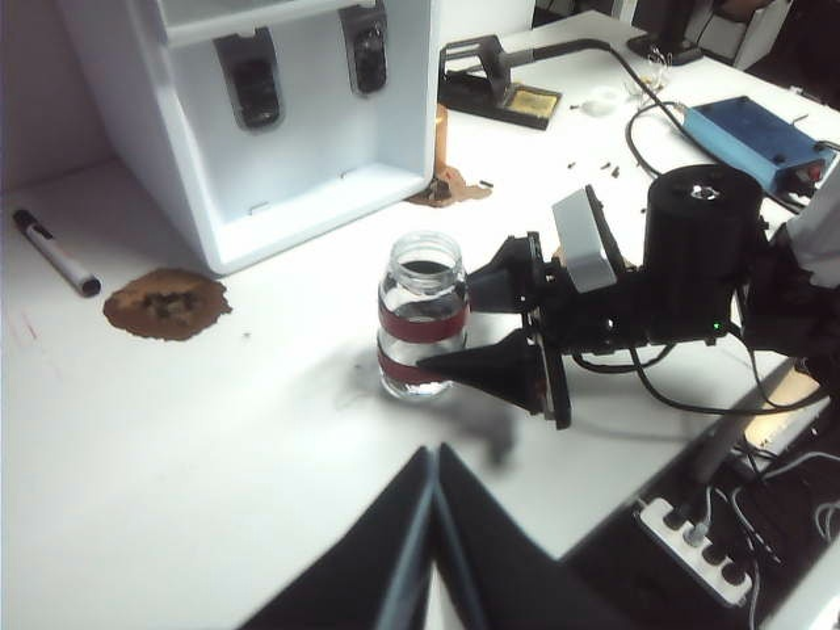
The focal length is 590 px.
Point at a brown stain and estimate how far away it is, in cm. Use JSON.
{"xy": [163, 301], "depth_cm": 52.4}
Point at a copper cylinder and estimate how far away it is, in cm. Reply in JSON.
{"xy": [441, 138], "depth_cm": 64.9}
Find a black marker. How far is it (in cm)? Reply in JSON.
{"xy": [53, 248], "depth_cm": 55.1}
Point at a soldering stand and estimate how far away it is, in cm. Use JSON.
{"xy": [499, 92], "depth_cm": 76.0}
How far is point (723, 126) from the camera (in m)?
0.681
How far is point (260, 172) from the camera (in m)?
0.551
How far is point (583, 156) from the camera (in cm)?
69.6
